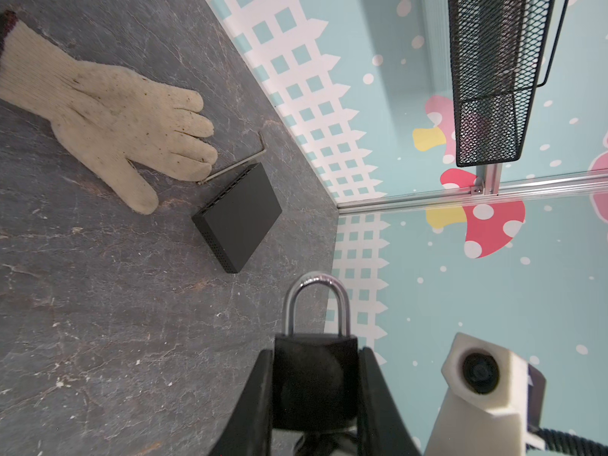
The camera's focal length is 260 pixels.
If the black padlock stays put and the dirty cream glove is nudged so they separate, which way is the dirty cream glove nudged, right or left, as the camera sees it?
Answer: left
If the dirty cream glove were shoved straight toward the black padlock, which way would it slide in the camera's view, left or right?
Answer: right
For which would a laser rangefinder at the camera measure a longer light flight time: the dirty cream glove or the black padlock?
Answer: the dirty cream glove
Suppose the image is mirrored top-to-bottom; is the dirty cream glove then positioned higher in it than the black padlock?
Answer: no
